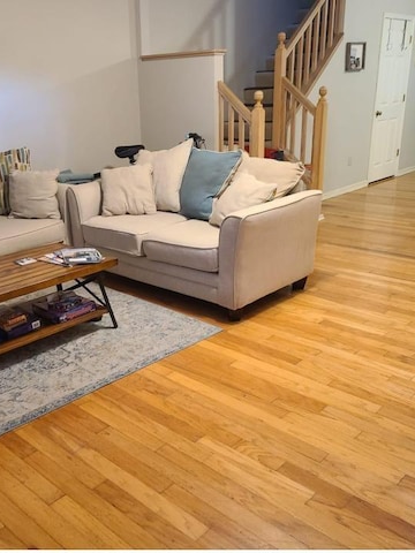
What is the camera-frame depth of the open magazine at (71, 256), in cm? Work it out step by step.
Edges: (39, 258), (103, 256)
True size across the view: about 35.2 cm
Size in pixels = sqrt((103 - 39)^2 + (258 - 256)^2) = 64 px
Focal length: about 540 px
Depth = focal length * true size / size in pixels = 540 * 35.2 / 64 = 297.0 cm
